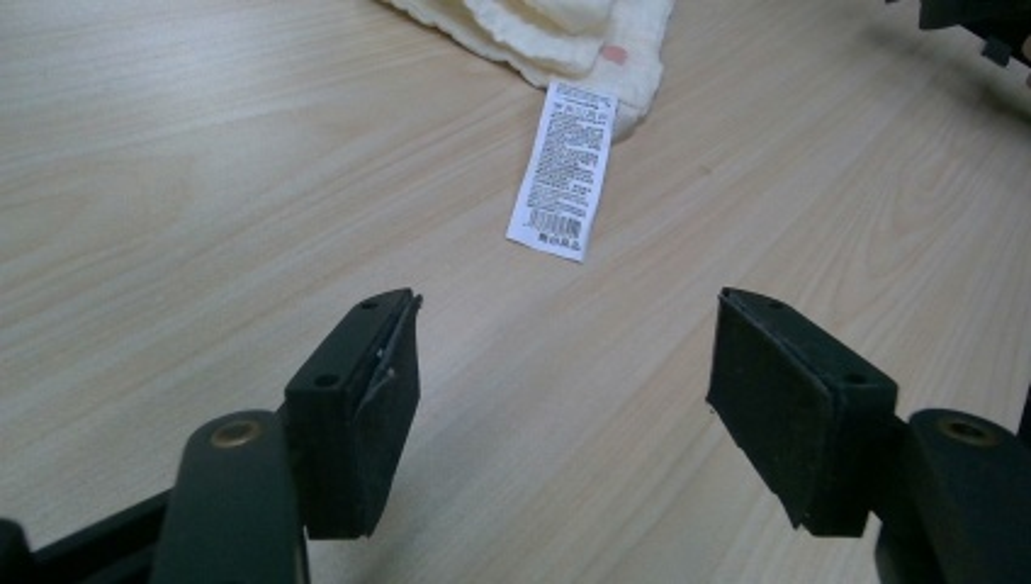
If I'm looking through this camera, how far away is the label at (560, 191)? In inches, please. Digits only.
7.8

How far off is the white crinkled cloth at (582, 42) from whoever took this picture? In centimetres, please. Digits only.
25.9

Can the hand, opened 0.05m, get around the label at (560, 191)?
yes

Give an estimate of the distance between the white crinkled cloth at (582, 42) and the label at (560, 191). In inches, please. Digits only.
4.2

